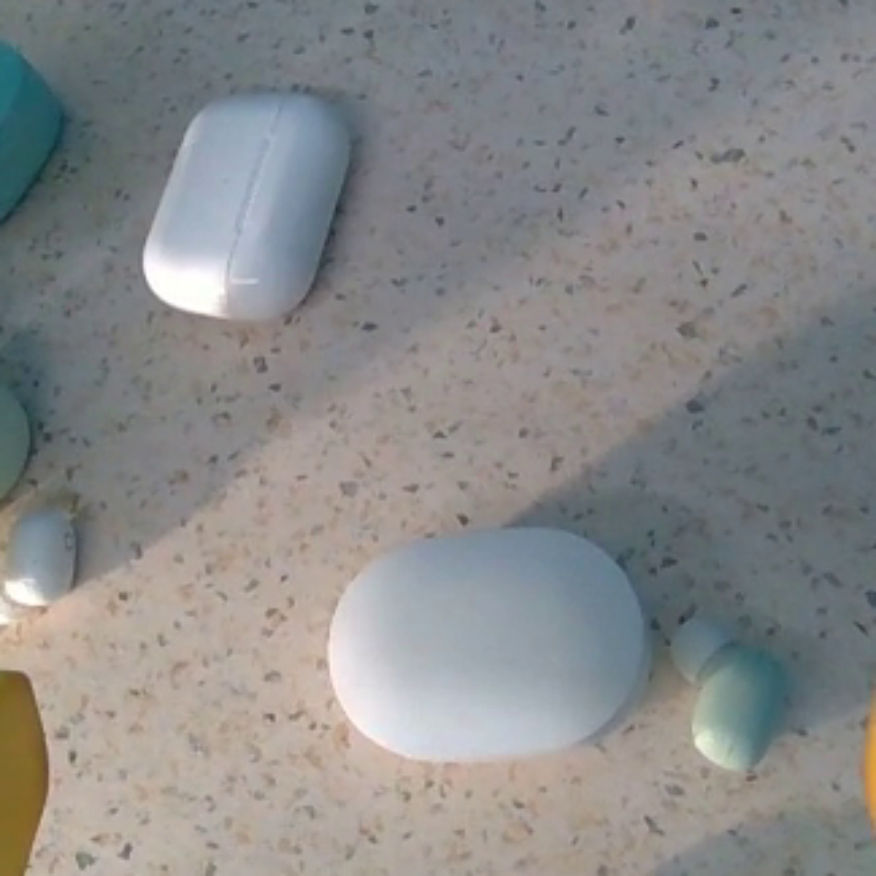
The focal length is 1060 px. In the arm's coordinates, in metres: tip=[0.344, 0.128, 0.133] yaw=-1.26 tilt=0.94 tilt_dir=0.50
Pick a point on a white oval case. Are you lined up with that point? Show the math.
White oval case: pixel (488, 642)
Where the gripper would land if lowered vertically: (613, 788)
Offset right in the picture: about -0.018 m
Offset up in the picture: about 0.024 m
Picture right, in the arm's axes = (cos(yaw), sin(yaw)) = (cos(-1.26), sin(-1.26)) = (0.306, -0.952)
Picture up, in the arm's axes = (-sin(yaw), cos(yaw)) = (0.952, 0.306)
Move = offset right * picture right + offset up * picture up = -0.018 * (0.306, -0.952) + 0.024 * (0.952, 0.306) = (0.017, 0.024) m
New position = tip + move = (0.344, 0.128) + (0.017, 0.024) = (0.361, 0.152) m
Length of the move = sqrt(0.017^2 + 0.024^2) = 0.029 m
Lined up (within 0.02 m)? 0.029 >= 0.02, so no
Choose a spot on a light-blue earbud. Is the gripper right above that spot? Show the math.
Light-blue earbud: pixel (736, 701)
Where the gripper would land if lowered vertically: (613, 788)
Offset right in the picture: about 0.024 m
Offset up in the picture: about 0.013 m
Picture right, in the arm's axes = (cos(yaw), sin(yaw)) = (cos(-1.26), sin(-1.26)) = (0.306, -0.952)
Picture up, in the arm's axes = (-sin(yaw), cos(yaw)) = (0.952, 0.306)
Move = offset right * picture right + offset up * picture up = 0.024 * (0.306, -0.952) + 0.013 * (0.952, 0.306) = (0.020, -0.019) m
New position = tip + move = (0.344, 0.128) + (0.020, -0.019) = (0.364, 0.109) m
Length of the move = sqrt(0.020^2 + (-0.019)^2) = 0.028 m
Lined up (within 0.02 m)? 0.028 >= 0.02, so no
